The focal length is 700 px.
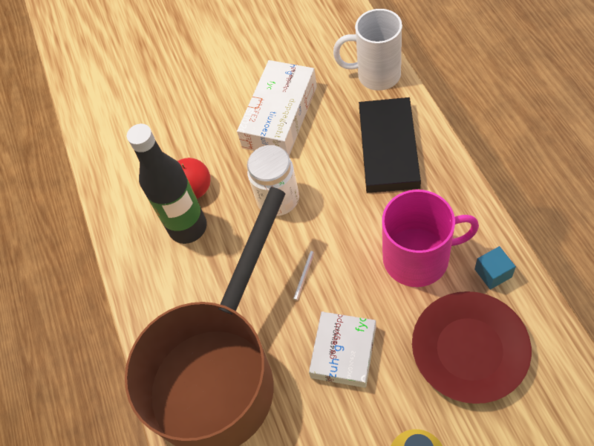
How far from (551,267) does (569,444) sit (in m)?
0.881

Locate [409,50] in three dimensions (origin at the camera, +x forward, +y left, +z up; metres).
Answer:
(2.029, -0.328, 0.503)

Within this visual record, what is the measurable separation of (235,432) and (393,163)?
447 millimetres

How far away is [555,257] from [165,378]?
3.572ft

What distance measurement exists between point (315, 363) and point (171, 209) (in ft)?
0.923

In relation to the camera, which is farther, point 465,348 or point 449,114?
point 449,114

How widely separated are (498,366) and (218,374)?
1.184ft

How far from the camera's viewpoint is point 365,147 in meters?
1.046

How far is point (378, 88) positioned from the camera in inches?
44.01

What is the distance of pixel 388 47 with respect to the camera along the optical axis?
1.042 metres

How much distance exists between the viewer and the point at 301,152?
108.2 cm

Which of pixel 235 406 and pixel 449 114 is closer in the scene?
pixel 235 406

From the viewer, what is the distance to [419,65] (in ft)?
6.548

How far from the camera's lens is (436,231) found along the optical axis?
3.177 feet

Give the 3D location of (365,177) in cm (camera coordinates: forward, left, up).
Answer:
(102.1, -10.1, 6.7)

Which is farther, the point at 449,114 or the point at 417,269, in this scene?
the point at 449,114

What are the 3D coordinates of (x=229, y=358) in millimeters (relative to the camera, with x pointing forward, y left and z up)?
(928, 91, -181)

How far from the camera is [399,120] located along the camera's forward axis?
1063mm

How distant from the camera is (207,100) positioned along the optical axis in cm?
115.4

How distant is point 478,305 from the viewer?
915 millimetres

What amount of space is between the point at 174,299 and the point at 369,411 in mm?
312
